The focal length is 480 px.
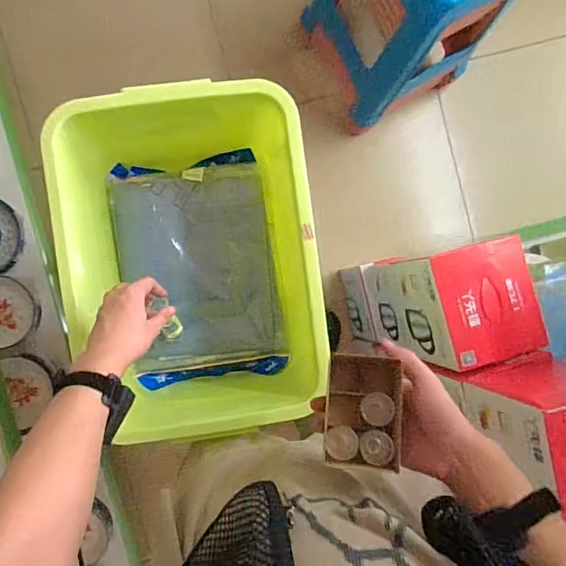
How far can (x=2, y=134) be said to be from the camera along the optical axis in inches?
48.58

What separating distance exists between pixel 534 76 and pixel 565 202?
1.806 feet

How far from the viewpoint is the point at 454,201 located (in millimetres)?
1562

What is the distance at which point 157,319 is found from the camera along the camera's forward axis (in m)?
0.629

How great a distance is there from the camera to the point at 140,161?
0.938 m

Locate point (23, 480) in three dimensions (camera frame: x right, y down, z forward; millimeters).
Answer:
(-222, 169, 392)

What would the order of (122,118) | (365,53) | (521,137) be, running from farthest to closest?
(521,137)
(365,53)
(122,118)

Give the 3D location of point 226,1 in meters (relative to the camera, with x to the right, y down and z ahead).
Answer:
(-0.189, -0.934, 1.640)

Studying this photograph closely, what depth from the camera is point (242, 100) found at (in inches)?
35.85

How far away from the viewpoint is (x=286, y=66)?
1.491 metres

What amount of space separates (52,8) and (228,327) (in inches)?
52.09

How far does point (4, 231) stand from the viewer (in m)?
1.217

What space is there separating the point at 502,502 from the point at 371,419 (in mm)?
134

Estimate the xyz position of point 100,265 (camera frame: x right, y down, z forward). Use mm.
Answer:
(-311, -29, 804)

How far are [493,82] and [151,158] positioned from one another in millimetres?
2019

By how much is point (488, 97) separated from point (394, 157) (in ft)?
3.816

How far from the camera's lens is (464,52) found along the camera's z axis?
139.1 cm

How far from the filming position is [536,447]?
642 mm

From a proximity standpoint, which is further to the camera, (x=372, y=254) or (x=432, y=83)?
(x=372, y=254)

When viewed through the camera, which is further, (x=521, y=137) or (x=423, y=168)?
(x=521, y=137)

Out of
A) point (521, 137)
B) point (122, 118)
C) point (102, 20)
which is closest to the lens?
point (122, 118)

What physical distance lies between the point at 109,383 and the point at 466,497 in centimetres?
37.6
